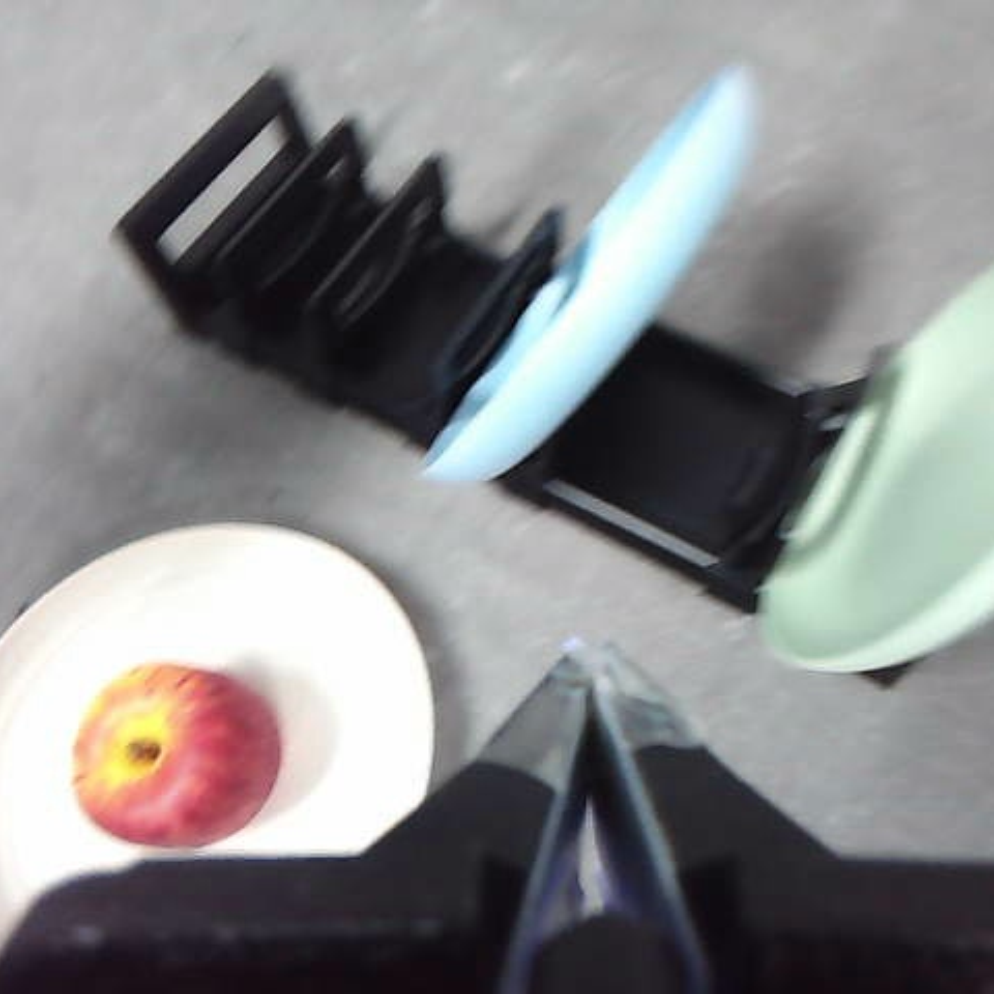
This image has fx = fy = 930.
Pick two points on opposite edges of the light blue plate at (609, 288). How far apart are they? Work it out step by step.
Real size ~ 17.1 cm
Edge pixels: (460, 479), (755, 100)
Size in the image = sqrt((755 - 460)**2 + (479 - 100)**2) = 480 px
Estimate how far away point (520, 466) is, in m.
0.432
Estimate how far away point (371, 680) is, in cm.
41.2
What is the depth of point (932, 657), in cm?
41.6
